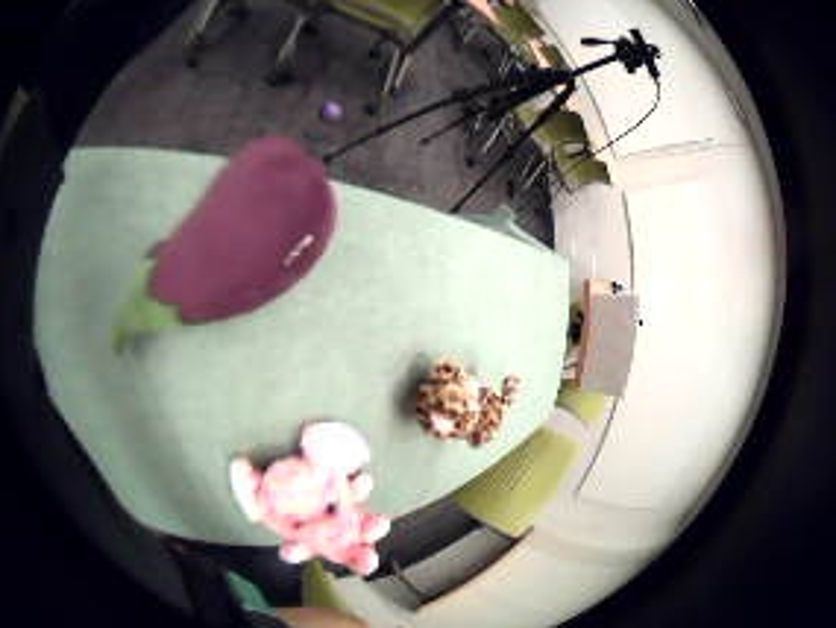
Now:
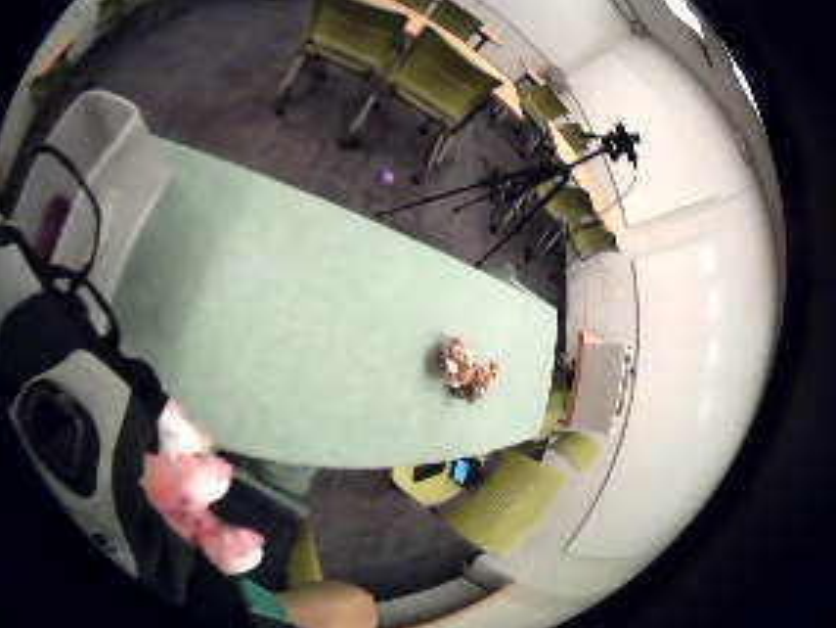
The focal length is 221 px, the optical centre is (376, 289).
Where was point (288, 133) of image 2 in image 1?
[203, 84]
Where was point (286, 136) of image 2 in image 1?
[200, 88]
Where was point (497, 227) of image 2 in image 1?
[473, 159]
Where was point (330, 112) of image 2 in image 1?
[254, 51]
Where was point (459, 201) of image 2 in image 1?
[426, 130]
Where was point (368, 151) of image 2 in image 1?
[305, 85]
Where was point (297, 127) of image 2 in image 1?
[214, 75]
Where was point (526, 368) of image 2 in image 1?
[541, 349]
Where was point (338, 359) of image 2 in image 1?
[218, 459]
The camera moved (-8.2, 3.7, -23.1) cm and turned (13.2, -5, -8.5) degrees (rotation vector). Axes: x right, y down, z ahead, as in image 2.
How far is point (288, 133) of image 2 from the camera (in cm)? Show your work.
Same point in image 1: (203, 84)
Lens distortion: too large to triangulate
Estimated depth ≈ 105.2 cm
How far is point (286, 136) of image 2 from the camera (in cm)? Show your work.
Same point in image 1: (200, 88)
Lens distortion: too large to triangulate
Estimated depth ≈ 104.3 cm
